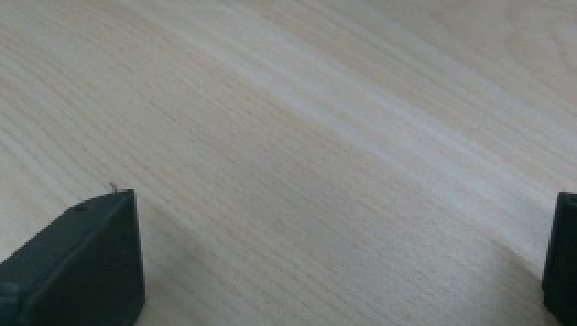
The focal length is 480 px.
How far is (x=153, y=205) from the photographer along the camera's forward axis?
0.112m

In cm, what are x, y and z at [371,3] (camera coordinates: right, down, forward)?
(2.5, -4.8, 14.4)

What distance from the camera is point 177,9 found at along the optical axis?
0.144m

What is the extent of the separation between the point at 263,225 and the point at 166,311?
2.8 centimetres

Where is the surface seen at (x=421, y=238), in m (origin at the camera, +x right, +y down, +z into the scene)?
(0.030, 0.017, 0.106)

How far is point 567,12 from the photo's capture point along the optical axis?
0.140m

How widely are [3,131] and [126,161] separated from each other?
3.4 cm

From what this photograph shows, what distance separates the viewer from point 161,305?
3.95 inches

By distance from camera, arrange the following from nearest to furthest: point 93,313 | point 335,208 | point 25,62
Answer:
point 93,313 → point 335,208 → point 25,62

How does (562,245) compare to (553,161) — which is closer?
(562,245)

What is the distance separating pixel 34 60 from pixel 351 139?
91mm

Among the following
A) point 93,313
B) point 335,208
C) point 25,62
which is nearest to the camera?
point 93,313

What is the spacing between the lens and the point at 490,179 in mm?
113

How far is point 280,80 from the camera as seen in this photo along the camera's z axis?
0.130 metres

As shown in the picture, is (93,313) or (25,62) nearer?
(93,313)

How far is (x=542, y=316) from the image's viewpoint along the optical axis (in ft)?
0.317

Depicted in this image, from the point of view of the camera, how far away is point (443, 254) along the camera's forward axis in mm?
104

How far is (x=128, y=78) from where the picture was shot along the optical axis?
13.2 centimetres

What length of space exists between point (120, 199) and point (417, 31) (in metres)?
0.096

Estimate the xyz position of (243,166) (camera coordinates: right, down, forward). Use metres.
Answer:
(-0.011, 0.001, 0.117)

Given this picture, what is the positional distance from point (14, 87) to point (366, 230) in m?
0.101

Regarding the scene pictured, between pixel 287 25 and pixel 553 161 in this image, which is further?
pixel 287 25

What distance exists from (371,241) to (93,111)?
78 millimetres
